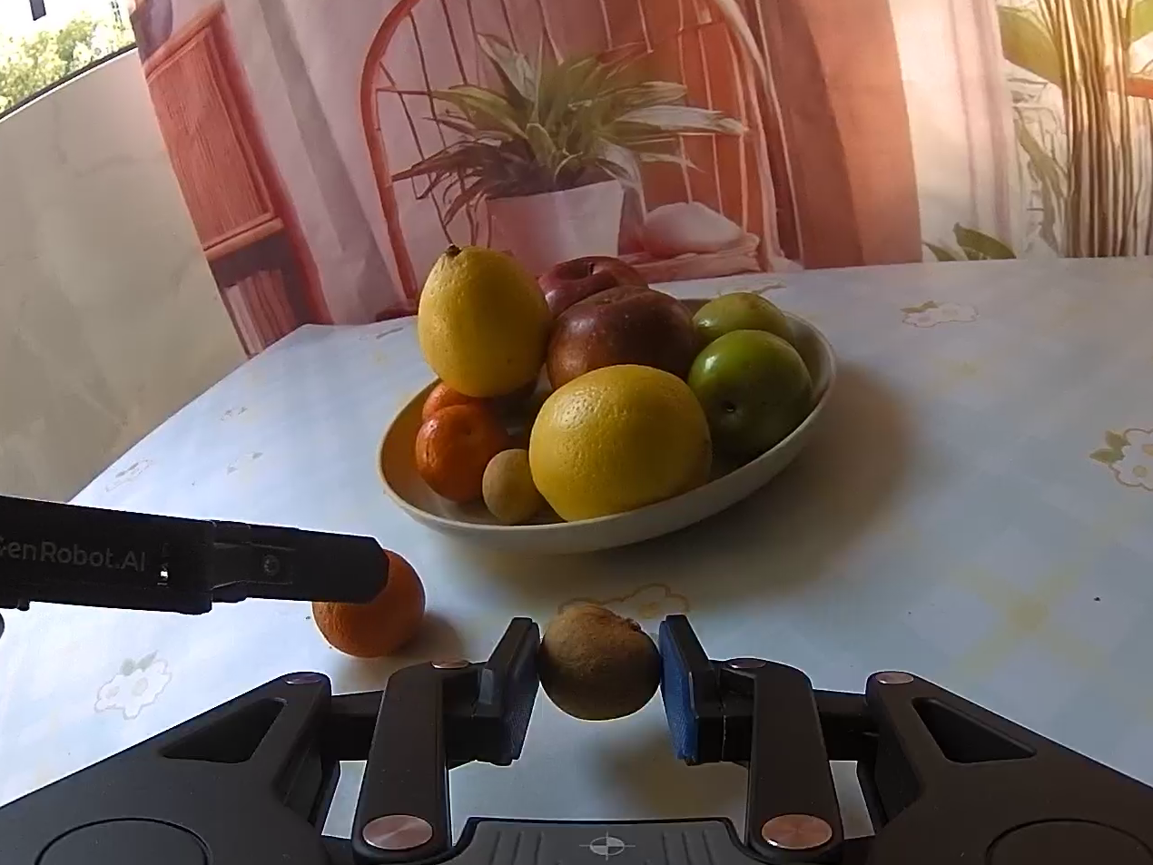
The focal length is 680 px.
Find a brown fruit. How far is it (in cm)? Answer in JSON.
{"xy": [596, 674], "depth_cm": 12.3}
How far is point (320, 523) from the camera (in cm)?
29.7
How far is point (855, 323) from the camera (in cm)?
34.4
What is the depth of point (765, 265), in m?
0.568
